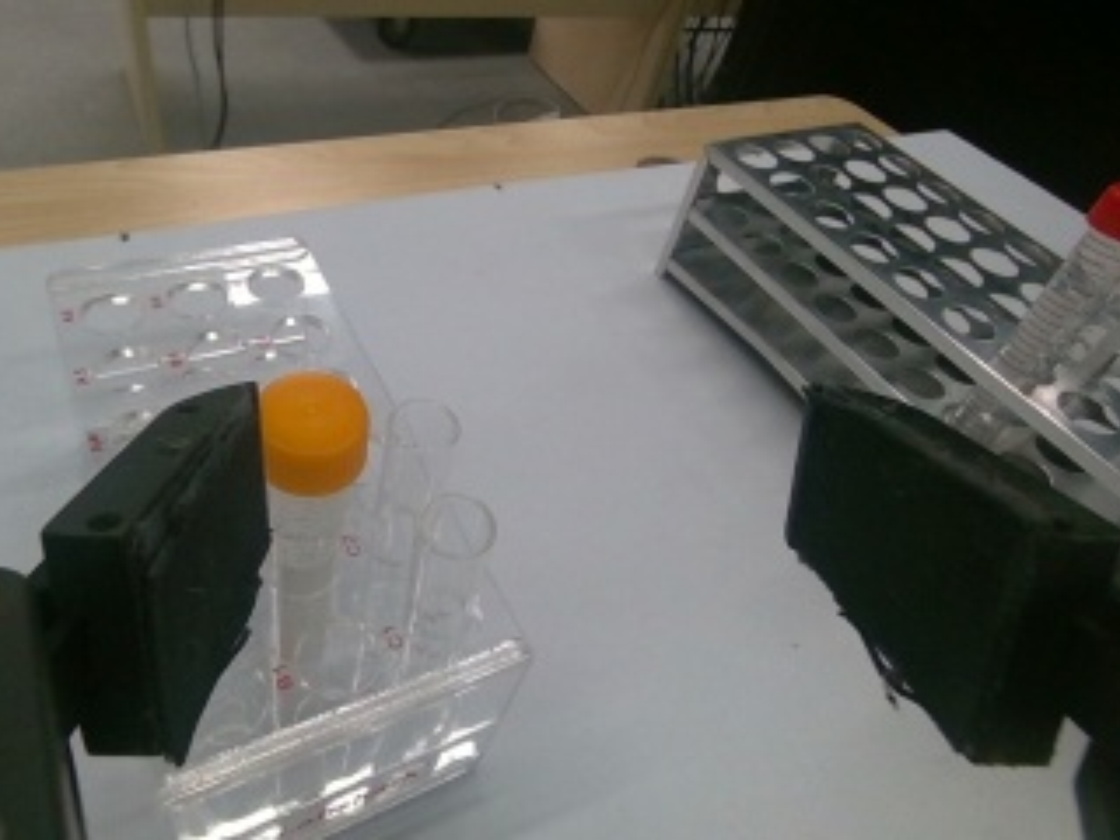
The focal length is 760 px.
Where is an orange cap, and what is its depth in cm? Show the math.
Pixel: (313, 411)
Opposite edges: (315, 372), (315, 495)
Size in pixels = 495 - 372 = 123 px
Physical size ≈ 2.2 cm
Distance from the camera = focal length × physical size / size in pixels = 760 × 2.2 / 123 = 13.6 cm
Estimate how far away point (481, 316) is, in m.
0.350
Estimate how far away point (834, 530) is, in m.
0.092
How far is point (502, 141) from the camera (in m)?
0.506
